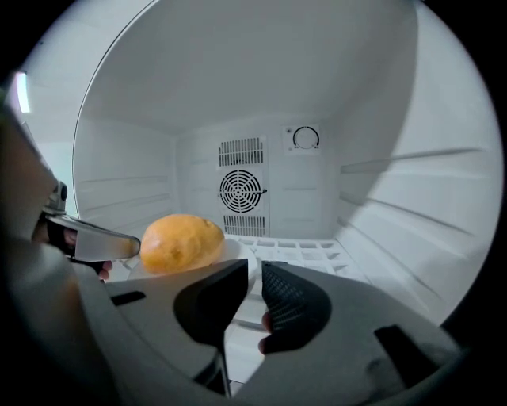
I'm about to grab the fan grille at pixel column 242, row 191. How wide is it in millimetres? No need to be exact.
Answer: 81
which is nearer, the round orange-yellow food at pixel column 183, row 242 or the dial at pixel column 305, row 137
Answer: round orange-yellow food
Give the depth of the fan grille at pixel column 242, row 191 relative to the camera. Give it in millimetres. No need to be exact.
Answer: 211
